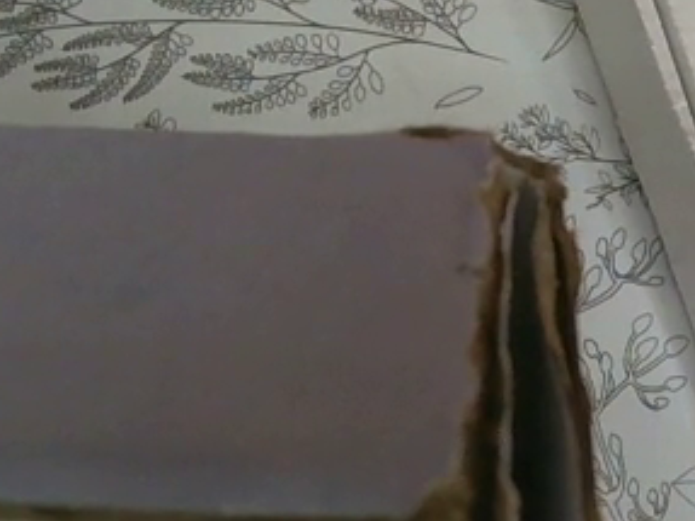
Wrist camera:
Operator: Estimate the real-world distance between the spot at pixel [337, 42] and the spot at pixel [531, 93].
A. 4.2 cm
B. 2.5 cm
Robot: A. 4.2 cm
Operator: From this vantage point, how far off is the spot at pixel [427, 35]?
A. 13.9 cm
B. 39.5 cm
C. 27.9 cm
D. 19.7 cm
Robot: D. 19.7 cm
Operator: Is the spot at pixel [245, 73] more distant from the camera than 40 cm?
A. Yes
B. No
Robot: B. No
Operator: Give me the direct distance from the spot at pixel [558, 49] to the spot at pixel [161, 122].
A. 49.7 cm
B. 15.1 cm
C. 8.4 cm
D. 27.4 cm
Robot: C. 8.4 cm
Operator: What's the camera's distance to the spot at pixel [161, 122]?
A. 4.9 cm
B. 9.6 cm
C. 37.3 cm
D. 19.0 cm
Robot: D. 19.0 cm
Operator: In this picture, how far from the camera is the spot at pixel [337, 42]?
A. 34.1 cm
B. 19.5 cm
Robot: B. 19.5 cm
